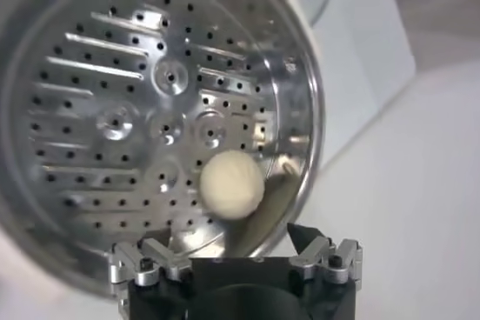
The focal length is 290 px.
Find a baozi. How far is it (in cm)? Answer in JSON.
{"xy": [233, 184], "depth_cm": 29.4}
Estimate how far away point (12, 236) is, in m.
0.202
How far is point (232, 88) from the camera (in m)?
0.325
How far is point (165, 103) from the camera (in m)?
0.296
